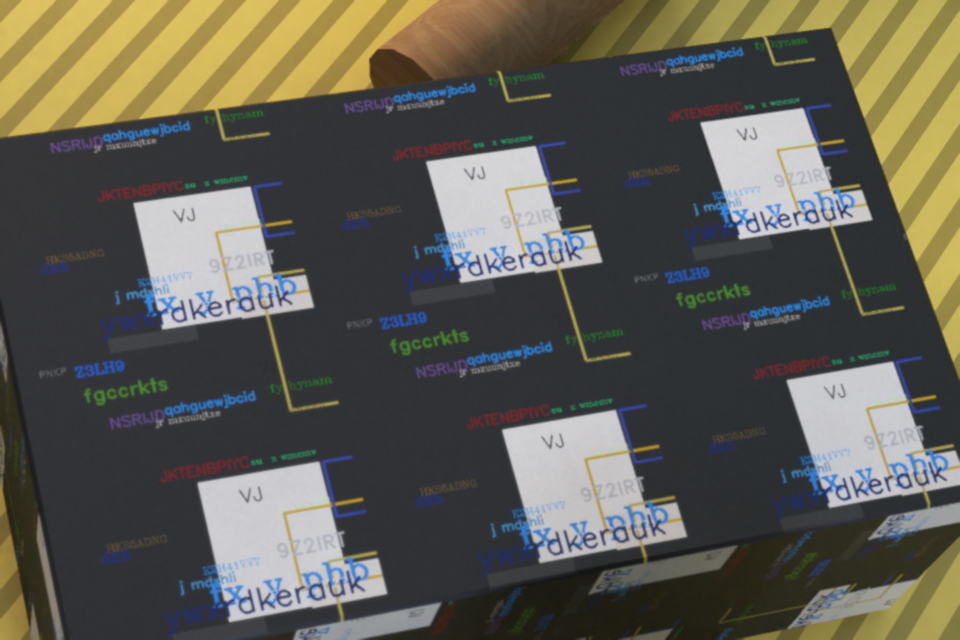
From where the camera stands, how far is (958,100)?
54.7 cm

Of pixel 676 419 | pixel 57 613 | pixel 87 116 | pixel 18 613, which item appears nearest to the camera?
pixel 57 613

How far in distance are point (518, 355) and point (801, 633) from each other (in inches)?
3.79

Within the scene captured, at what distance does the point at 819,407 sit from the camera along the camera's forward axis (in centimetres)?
43.5

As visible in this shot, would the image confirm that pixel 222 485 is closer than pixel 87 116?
Yes

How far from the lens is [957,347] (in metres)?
0.519

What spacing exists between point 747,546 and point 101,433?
0.365 feet

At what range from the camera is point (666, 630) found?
46.0 cm

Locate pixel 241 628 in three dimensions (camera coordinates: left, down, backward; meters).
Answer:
(0.038, 0.050, -0.398)

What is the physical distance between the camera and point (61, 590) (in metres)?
0.395

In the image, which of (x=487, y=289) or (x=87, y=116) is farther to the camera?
(x=87, y=116)

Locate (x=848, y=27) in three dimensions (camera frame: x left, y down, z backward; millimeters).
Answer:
(-82, -65, -550)

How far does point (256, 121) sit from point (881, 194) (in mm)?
116

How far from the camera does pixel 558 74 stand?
45.6 cm

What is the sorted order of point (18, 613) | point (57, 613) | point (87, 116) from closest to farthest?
point (57, 613), point (18, 613), point (87, 116)

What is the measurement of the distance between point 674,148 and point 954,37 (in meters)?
0.127

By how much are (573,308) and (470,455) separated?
1.37 inches

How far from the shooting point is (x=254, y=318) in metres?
0.423

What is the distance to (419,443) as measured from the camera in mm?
418

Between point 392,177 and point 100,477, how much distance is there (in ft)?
0.254

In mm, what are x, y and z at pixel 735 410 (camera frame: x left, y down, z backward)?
(-45, 16, -432)

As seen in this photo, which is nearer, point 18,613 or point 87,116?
point 18,613

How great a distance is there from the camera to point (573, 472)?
42.1 centimetres
